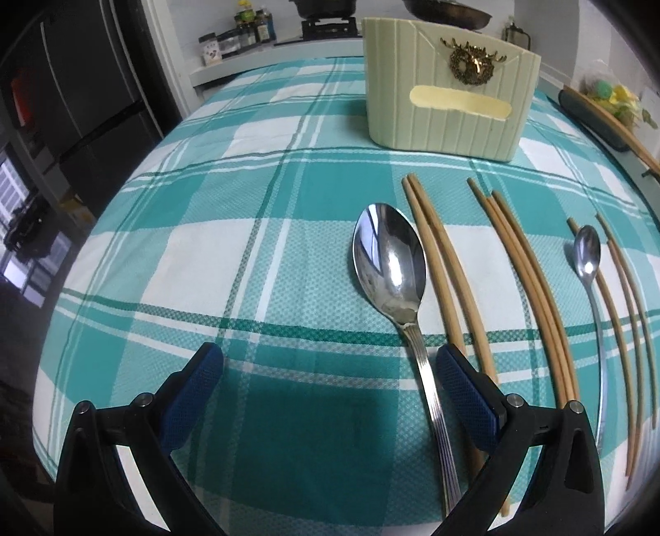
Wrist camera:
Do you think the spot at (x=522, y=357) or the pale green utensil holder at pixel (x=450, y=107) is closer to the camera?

the spot at (x=522, y=357)

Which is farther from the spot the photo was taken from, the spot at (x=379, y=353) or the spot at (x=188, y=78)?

the spot at (x=188, y=78)

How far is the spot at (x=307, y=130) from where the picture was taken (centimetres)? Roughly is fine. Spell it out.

twenty-four centimetres

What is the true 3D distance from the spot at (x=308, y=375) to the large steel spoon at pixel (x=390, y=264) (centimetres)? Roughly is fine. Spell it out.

seven centimetres

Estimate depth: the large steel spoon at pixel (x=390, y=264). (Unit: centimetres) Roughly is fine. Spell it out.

twelve centimetres

